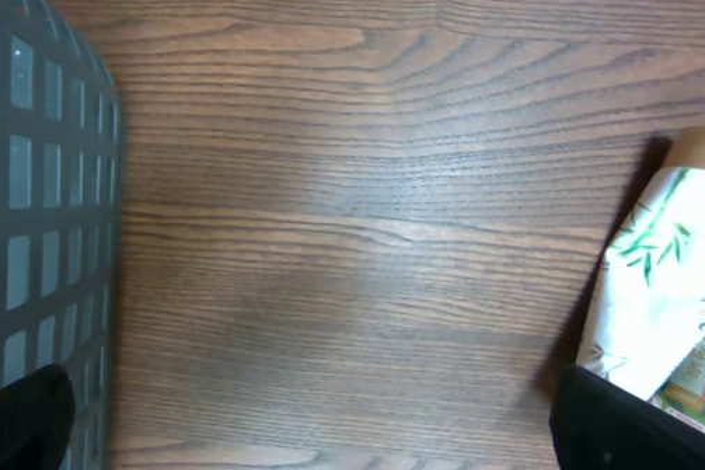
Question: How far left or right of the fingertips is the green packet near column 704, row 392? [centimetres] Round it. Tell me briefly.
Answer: Approximately 24 centimeters to the right.

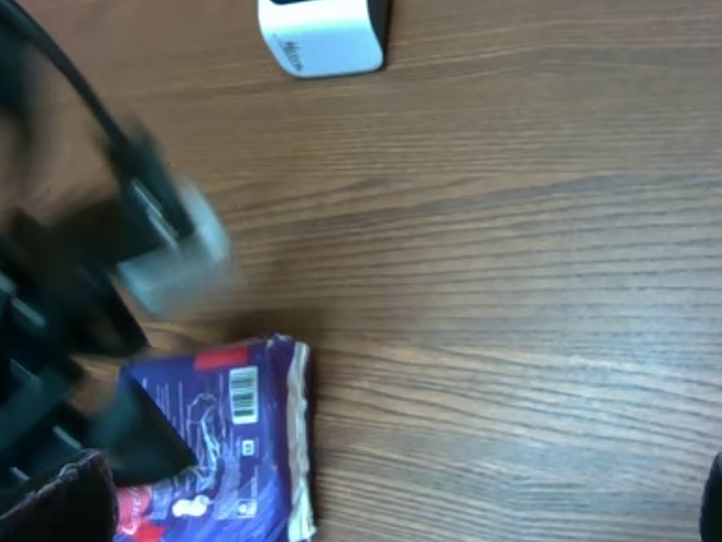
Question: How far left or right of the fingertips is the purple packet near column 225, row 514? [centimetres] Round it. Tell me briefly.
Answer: Approximately 10 centimeters to the left.

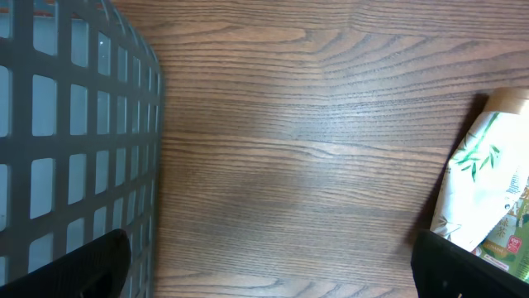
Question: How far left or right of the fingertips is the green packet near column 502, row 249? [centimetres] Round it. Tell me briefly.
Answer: Approximately 24 centimeters to the right.

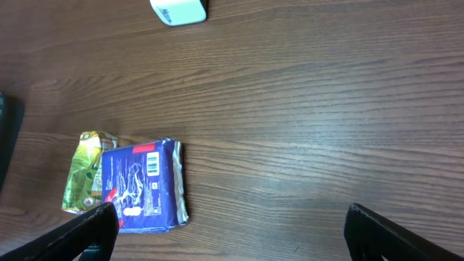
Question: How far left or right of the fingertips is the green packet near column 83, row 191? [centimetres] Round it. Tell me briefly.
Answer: Approximately 25 centimeters to the left.

